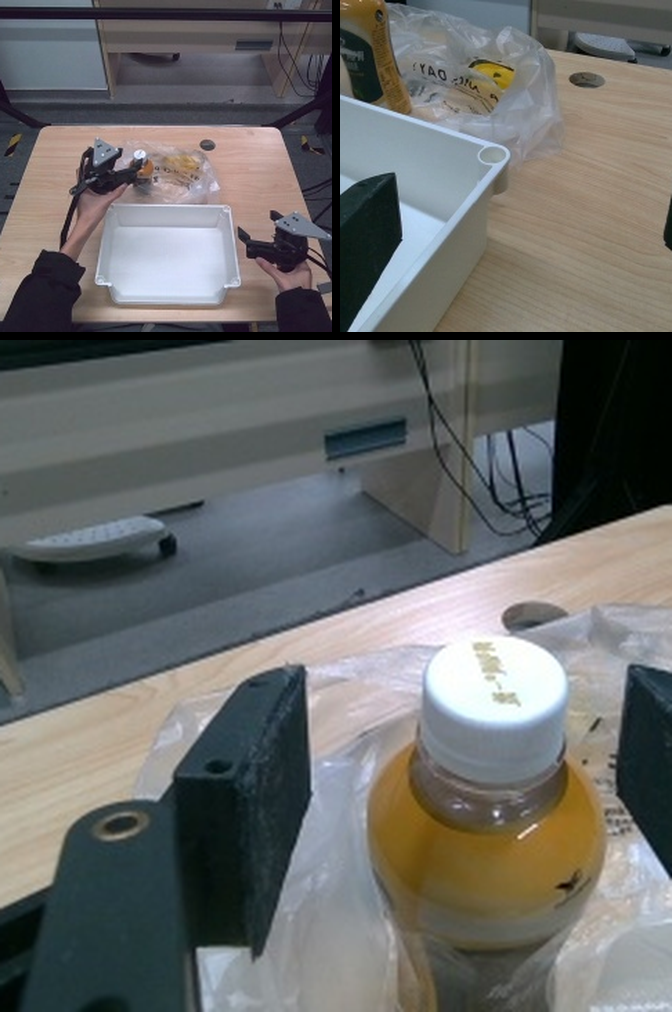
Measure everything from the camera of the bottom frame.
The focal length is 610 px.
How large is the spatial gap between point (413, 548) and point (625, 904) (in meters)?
1.624

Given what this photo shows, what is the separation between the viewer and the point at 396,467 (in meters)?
1.840

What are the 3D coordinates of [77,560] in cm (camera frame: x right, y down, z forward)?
(-69.8, -31.6, 173.3)

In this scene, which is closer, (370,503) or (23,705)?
(23,705)

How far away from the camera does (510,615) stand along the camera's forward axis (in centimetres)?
42.7

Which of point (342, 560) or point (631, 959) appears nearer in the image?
point (631, 959)

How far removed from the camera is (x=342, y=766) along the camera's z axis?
0.253 meters

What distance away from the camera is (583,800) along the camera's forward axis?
5.27 inches

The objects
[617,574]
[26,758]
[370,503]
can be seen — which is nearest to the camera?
[26,758]

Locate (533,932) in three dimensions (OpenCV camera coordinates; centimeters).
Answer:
(4.4, 5.7, 13.0)

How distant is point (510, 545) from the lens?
5.705 ft

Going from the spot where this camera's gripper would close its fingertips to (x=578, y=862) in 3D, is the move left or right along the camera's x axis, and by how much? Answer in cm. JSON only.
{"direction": "right", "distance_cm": 3.1}

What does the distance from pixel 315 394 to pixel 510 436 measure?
2.096ft

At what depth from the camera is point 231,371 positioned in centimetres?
123.5

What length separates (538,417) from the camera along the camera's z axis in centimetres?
159.2

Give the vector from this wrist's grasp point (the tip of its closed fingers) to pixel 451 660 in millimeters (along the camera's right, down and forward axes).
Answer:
(3, -11, 13)

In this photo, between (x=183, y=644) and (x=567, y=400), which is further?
(x=183, y=644)

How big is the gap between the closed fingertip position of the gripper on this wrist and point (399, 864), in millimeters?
43

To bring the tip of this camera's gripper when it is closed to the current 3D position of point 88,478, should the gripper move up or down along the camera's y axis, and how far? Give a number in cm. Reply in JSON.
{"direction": "up", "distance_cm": 39.5}

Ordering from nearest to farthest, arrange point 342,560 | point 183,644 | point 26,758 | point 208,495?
point 26,758 → point 208,495 → point 183,644 → point 342,560

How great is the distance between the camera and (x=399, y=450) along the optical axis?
1.476m

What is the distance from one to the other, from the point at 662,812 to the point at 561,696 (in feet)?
0.112

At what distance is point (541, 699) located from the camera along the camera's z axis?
0.115m

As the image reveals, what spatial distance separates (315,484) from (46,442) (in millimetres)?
1157

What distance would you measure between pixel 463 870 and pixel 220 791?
7.4cm

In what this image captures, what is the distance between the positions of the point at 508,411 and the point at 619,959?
1585 millimetres

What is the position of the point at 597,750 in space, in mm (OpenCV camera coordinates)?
(127, 36, 283)
